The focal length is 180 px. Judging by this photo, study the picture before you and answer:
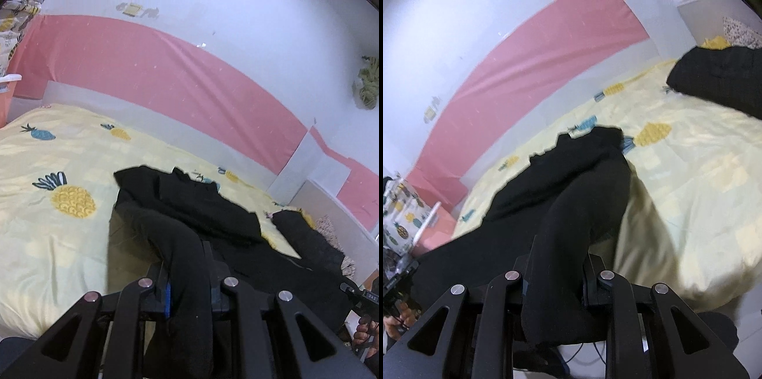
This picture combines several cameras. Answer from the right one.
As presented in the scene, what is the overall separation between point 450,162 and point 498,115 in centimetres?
58.7

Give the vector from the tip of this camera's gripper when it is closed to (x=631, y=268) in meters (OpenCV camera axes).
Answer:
(0.093, 0.068, 0.097)

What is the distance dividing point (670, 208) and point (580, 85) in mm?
819

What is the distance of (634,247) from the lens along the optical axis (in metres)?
0.246

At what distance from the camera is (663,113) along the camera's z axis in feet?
1.495

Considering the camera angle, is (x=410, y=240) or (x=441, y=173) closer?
(x=410, y=240)

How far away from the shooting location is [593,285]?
2.98 inches

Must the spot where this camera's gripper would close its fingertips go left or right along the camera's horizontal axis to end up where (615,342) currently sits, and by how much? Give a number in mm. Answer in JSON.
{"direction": "right", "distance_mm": 24}

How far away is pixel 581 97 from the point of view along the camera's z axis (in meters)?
0.870

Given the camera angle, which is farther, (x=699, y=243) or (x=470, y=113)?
(x=470, y=113)

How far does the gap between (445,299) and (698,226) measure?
10.61 inches

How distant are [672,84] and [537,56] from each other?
663mm

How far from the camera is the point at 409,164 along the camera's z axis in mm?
1141

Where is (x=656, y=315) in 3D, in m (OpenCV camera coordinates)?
(0.035, 0.049, 0.053)

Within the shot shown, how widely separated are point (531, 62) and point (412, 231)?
1197 mm

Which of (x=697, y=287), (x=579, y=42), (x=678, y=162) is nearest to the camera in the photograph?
(x=697, y=287)

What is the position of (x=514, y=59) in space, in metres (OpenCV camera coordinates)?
(-0.287, -0.692, 0.727)

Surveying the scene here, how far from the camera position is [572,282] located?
3.05 inches

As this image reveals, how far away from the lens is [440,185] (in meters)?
1.294

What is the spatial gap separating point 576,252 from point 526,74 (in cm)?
97.8

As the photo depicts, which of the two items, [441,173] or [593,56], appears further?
[441,173]

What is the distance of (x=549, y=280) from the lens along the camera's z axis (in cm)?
7.3

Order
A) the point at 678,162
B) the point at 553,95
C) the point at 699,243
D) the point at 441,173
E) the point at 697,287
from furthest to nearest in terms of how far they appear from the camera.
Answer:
the point at 441,173
the point at 553,95
the point at 678,162
the point at 699,243
the point at 697,287

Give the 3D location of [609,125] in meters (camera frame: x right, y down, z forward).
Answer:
(0.135, -0.228, 0.607)

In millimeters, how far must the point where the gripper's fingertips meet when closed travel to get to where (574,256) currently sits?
38

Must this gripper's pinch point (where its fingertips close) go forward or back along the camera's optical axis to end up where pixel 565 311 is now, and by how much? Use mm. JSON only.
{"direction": "back", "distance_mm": 64}

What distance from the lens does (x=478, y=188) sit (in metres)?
1.113
